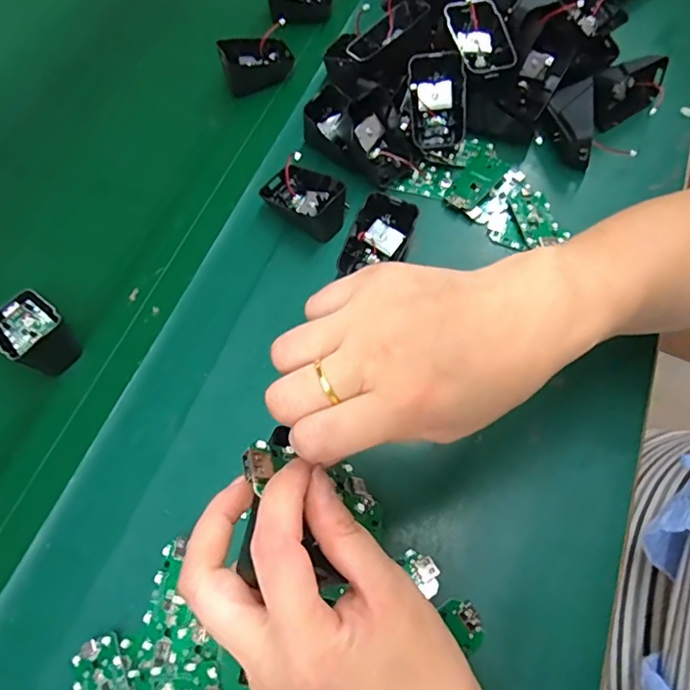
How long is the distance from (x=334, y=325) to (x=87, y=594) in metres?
0.251

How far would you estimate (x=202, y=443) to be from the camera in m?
0.366

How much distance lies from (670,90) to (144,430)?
0.532 m

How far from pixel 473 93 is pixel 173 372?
33.4 centimetres

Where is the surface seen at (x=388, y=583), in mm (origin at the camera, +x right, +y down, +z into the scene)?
(16, 90, 197)

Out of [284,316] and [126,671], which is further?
[284,316]

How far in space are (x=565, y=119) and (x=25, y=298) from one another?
456 mm

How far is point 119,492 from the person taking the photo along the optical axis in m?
0.347

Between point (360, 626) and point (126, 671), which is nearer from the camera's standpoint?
point (360, 626)

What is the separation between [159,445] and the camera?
1.193 feet

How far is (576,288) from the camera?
214 mm

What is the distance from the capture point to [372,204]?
397 mm

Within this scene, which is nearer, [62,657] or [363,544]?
[363,544]

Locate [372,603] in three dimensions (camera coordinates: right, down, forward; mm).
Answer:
(10, 93, 188)

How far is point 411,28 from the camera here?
436mm

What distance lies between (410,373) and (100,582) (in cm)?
26.0

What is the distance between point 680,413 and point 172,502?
0.982 m

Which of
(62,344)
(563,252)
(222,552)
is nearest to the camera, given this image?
(222,552)

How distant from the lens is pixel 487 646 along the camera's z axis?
296 millimetres

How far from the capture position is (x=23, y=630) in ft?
1.027

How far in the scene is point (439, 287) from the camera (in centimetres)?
20.9

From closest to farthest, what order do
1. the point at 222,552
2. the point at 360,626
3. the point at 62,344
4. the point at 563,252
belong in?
1. the point at 360,626
2. the point at 222,552
3. the point at 563,252
4. the point at 62,344

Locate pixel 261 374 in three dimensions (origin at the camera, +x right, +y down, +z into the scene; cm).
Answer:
(-6.3, 2.2, 39.1)
